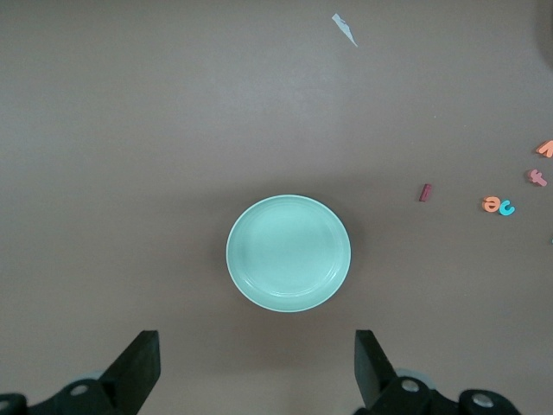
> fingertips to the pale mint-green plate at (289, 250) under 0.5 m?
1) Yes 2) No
1
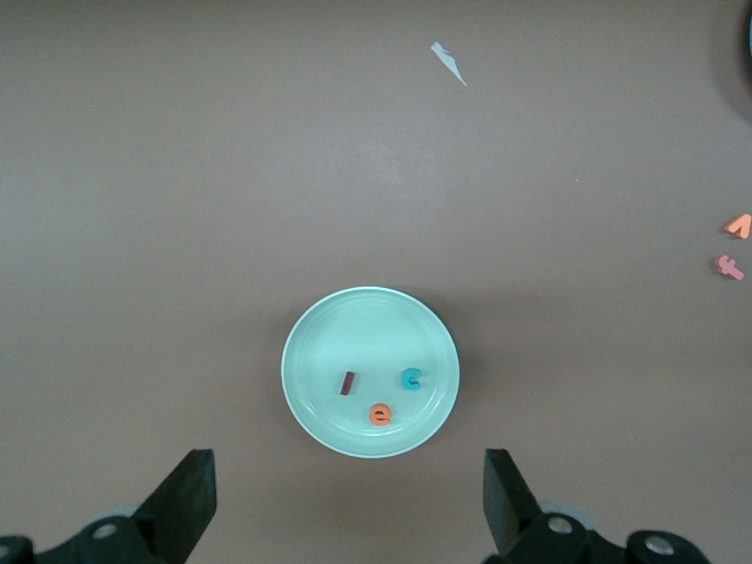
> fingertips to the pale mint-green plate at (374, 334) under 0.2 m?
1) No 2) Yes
1
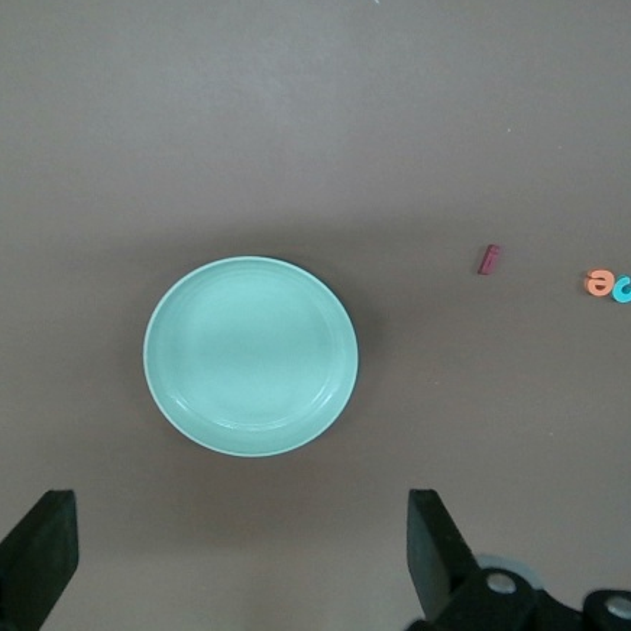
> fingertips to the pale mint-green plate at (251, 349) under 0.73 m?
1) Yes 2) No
1
